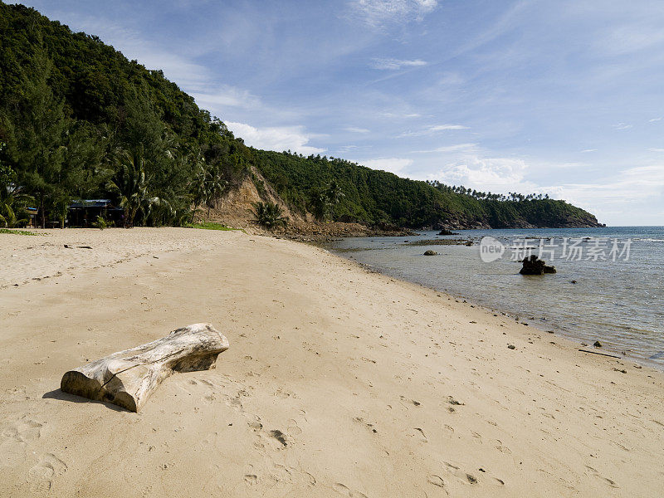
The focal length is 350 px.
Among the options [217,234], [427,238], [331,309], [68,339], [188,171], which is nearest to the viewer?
[68,339]

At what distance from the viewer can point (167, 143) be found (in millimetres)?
40875

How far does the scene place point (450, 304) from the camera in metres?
12.5

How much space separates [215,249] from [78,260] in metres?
8.45

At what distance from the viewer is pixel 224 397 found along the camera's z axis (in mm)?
3586

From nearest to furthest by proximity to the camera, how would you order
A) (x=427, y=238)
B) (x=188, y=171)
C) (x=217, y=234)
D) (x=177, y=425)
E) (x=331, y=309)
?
(x=177, y=425) < (x=331, y=309) < (x=217, y=234) < (x=188, y=171) < (x=427, y=238)

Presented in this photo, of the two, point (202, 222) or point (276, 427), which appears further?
point (202, 222)

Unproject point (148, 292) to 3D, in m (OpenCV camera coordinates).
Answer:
(-4.04, 0.96, 7.66)

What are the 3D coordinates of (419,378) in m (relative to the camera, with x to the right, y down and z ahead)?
(1.33, 1.98, 5.28)

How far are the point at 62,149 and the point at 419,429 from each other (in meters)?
31.6

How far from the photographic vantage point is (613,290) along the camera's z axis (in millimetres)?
15828

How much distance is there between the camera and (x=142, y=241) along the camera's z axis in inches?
795

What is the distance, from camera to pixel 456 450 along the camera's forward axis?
3.57 metres

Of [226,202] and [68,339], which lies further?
[226,202]

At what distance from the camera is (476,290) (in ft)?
52.7

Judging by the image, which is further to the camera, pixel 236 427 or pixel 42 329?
pixel 42 329

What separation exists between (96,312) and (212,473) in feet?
14.8

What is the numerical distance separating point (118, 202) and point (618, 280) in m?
40.6

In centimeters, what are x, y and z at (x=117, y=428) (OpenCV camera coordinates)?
(-169, 142, 274)

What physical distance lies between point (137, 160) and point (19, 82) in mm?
25905

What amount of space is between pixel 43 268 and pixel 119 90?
5784cm

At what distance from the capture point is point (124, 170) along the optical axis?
33500 millimetres

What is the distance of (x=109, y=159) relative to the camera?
36.3 m
